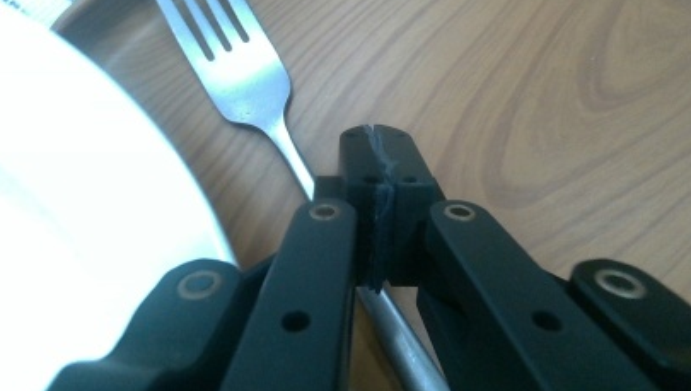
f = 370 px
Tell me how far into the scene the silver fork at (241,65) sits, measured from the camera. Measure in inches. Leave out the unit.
4.2
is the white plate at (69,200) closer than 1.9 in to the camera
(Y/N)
N
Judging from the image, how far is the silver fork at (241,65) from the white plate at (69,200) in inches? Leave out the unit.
2.2
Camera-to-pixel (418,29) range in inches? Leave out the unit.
4.5
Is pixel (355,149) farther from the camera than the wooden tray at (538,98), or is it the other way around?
wooden tray at (538,98)
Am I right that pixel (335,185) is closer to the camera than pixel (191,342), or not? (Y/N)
N
